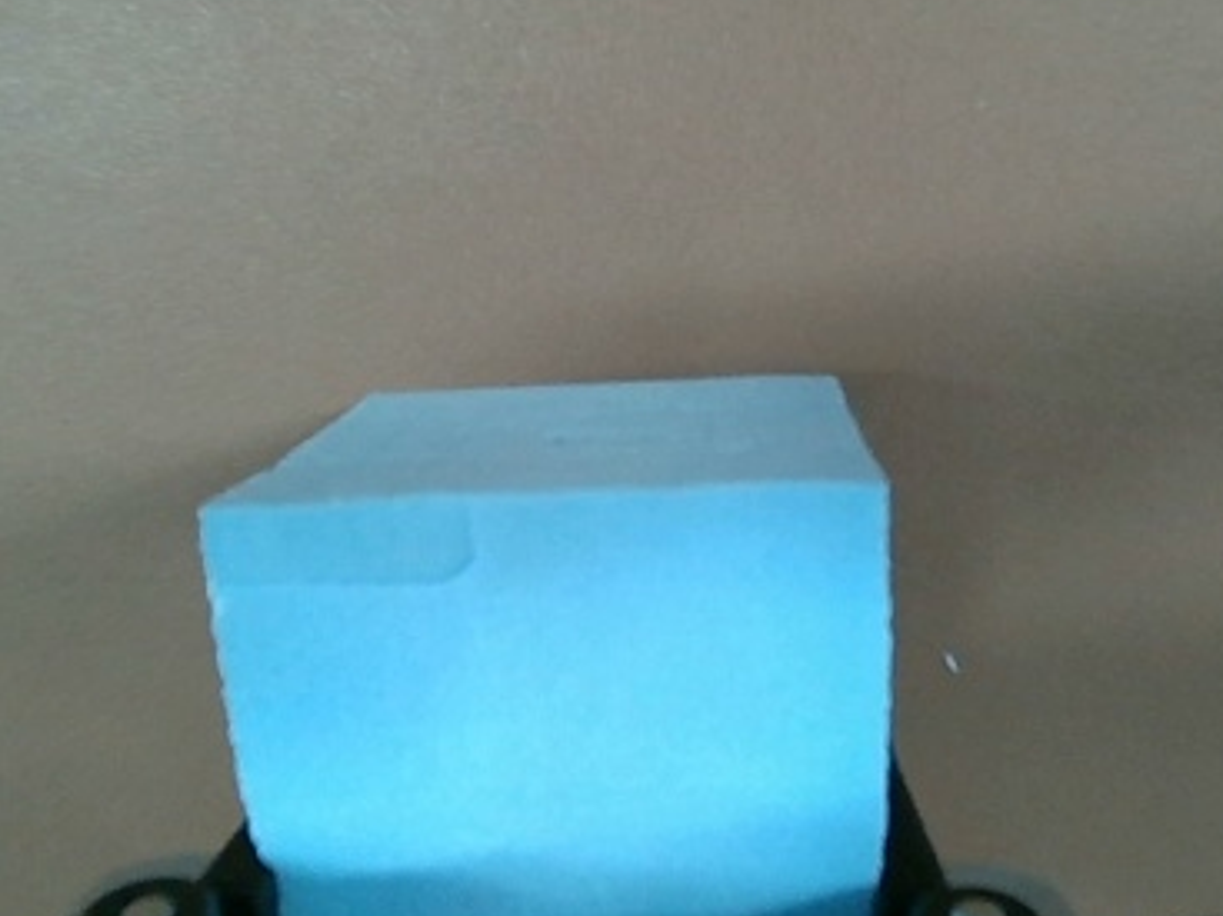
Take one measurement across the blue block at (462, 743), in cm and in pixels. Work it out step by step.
Physical size ≈ 5.9 cm
Edge pixels: (234, 750), (887, 731)
Apparent size = √((887 − 234)² + (750 − 731)²) = 653 px
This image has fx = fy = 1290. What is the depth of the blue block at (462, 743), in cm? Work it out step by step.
Depth = focal length × physical size ÷ apparent size = 1290 × 5.9 ÷ 653 = 11.7 cm
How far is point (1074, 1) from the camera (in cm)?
18.0
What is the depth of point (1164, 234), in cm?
18.3
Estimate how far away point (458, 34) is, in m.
0.180
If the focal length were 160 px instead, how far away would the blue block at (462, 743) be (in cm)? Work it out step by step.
Depth = focal length × physical size ÷ apparent size = 160 × 5.9 ÷ 653 = 1.4 cm
